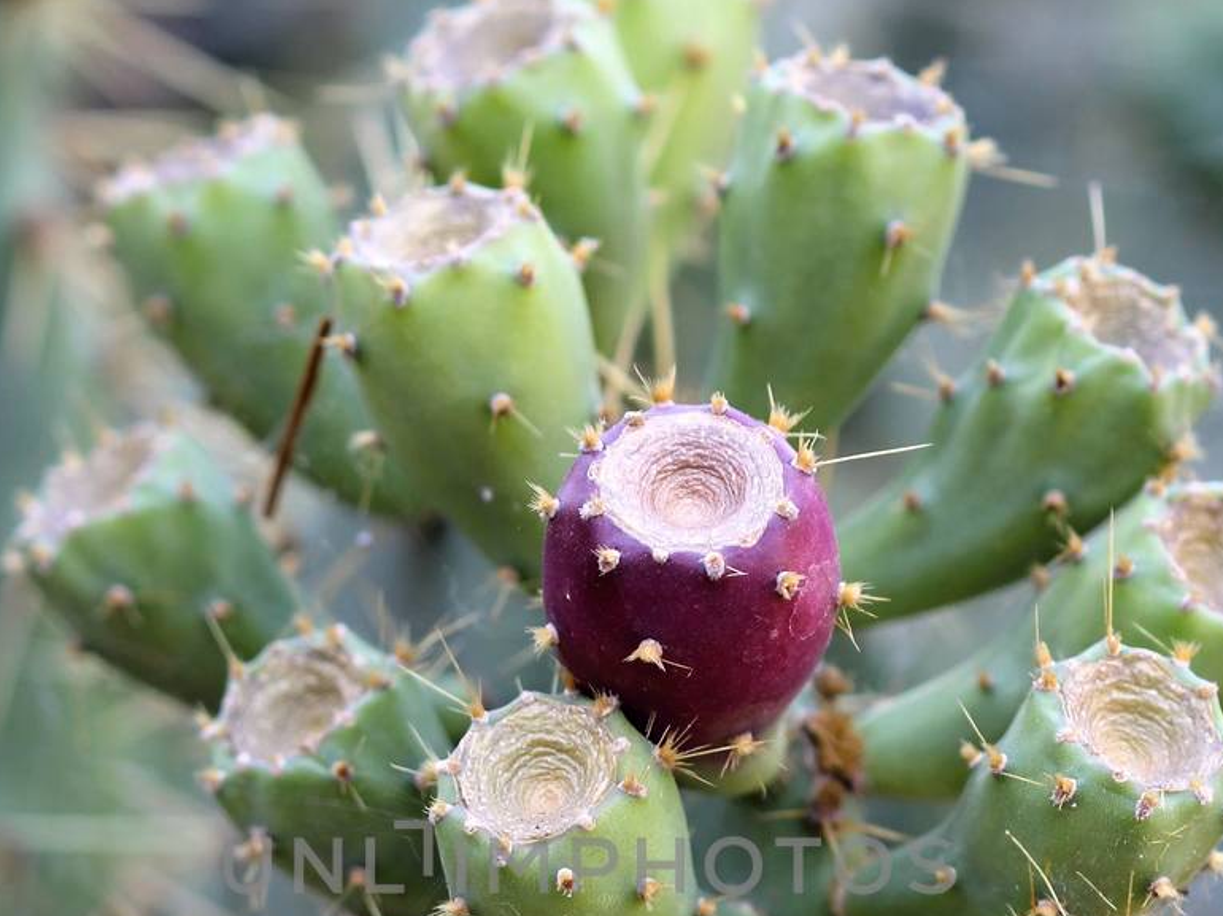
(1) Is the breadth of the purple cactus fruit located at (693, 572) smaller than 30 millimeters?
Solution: no
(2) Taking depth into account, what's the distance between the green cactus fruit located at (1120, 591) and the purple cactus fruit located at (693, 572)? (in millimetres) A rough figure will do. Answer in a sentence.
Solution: The purple cactus fruit located at (693, 572) lies at a distance from the green cactus fruit located at (1120, 591) of about 72 millimeters.
